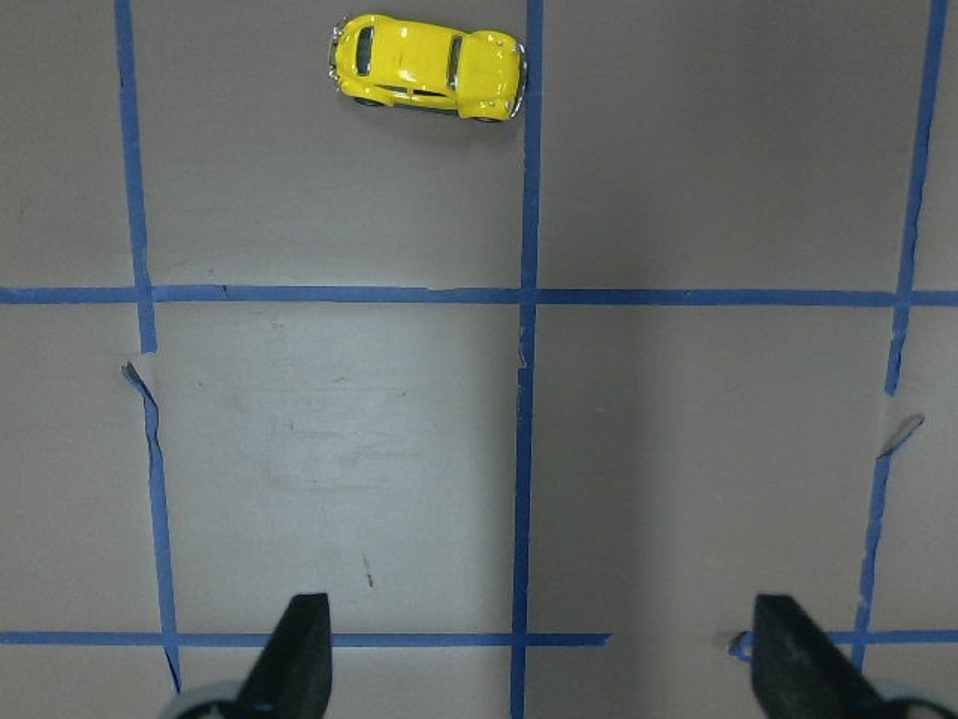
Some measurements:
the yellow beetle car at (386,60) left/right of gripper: Left
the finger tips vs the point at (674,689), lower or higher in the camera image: Higher
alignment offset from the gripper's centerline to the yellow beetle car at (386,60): 0.067 metres left, 0.202 metres up
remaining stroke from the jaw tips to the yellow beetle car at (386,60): 0.251 metres
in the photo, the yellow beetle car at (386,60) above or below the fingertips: Above
